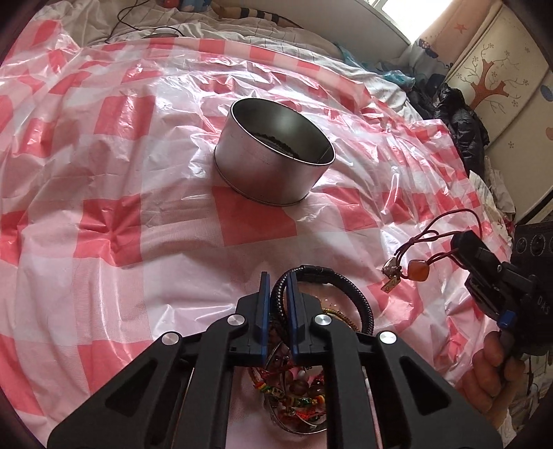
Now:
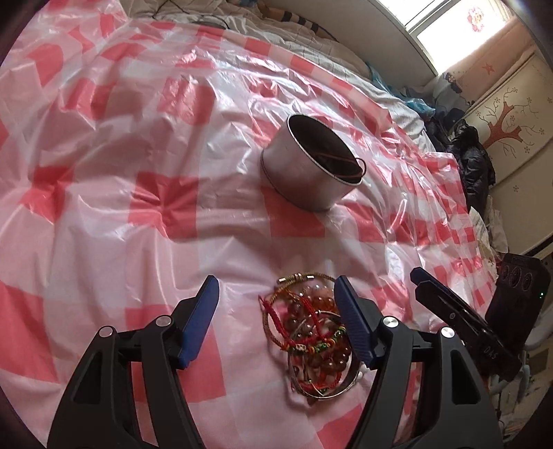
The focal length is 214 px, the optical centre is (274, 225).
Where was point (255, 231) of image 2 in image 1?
[205, 243]
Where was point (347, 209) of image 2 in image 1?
[327, 195]
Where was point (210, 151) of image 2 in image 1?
[152, 163]
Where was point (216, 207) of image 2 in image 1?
[161, 223]
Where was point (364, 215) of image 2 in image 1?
[348, 199]
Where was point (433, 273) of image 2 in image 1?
[442, 249]
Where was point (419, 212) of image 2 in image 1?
[416, 185]
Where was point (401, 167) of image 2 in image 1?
[387, 140]
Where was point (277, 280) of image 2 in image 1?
[239, 297]
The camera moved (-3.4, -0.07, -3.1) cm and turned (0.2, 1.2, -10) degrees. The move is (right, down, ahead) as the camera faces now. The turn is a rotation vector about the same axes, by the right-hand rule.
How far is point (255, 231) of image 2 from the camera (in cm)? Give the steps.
In image 1: (205, 243)
Lens distortion: small
Corrected for the turn = (205, 243) rotated by (-0.2, -1.2, 10) degrees = (198, 231)
Shift in x = 198 - 255 = -57 px
Pixels from centre = 198 - 274 = -76 px
Depth = (focal length * move right - pixels from centre * move ahead) / shift = (214 * (-3.4) - (-76) * (-3.1)) / (-57) = (-727.6 - 235.6) / (-57) = -963.2 / (-57) = 16.9 cm
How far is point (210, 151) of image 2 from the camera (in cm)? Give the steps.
In image 1: (152, 163)
Lens distortion: too large to triangulate
Depth by eye: about 17.5 cm
